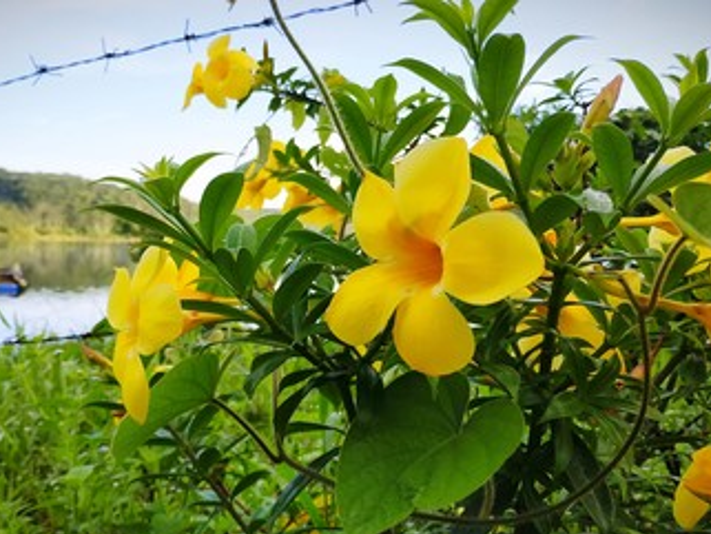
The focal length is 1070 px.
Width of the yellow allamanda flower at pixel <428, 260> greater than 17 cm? no
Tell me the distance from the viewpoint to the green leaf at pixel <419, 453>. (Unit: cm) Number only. 41.5
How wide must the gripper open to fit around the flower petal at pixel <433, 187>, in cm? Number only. 3.5
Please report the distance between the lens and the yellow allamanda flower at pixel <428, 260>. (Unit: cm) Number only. 39.0
